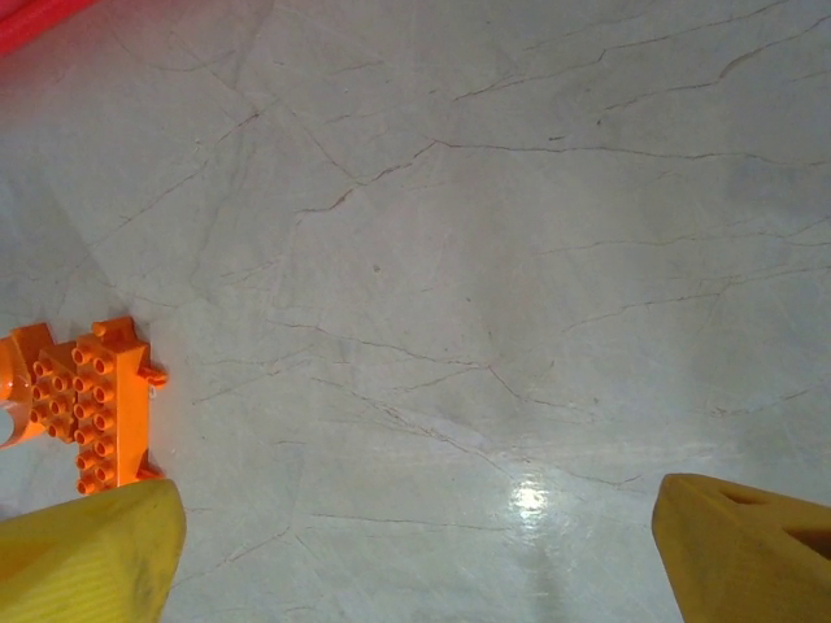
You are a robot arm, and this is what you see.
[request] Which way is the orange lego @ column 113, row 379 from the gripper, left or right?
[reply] left
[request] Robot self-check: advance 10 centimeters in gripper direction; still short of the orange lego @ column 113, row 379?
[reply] yes
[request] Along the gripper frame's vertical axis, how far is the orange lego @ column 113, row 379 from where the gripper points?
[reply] 7.2 centimeters down
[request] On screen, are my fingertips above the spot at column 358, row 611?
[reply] yes
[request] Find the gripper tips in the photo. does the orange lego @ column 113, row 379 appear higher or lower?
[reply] higher
